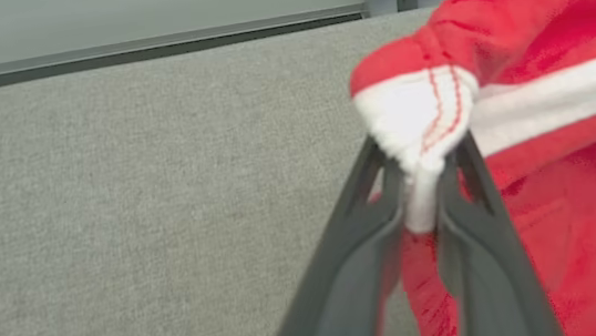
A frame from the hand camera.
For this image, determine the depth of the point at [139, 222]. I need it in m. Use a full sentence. From the viewpoint of this photo, the point at [139, 222] is 0.305 m away.
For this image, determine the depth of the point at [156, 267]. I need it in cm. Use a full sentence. The estimated depth of the point at [156, 267] from the camera is 29.3 cm.
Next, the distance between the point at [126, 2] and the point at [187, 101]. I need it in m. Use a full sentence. The distance from the point at [126, 2] to the point at [187, 101] is 0.357 m.
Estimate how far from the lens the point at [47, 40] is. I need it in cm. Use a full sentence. Seen from the camera, the point at [47, 40] lies at a depth of 66.8 cm.
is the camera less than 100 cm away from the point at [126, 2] Yes
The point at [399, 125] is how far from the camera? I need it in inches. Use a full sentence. Looking through the camera, the point at [399, 125] is about 3.7 in away.
